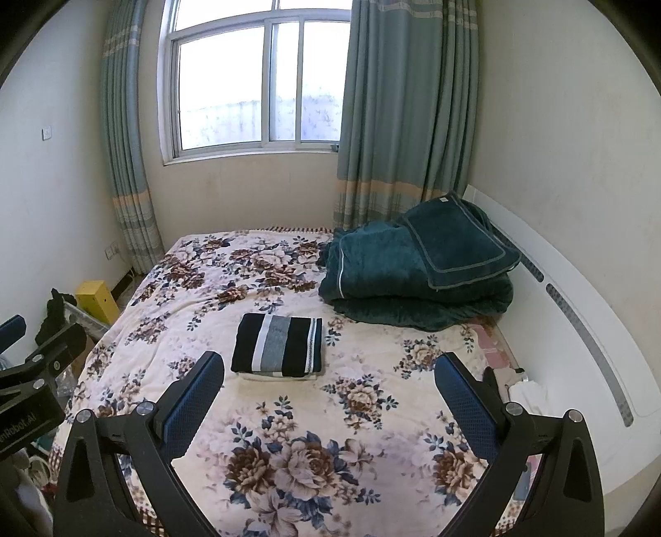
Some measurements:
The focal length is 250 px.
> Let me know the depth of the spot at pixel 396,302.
0.986 metres
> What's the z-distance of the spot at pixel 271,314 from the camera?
1.022 metres
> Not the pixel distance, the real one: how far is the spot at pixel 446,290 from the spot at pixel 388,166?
0.896 metres
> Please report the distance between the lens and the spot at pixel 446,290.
0.845 metres
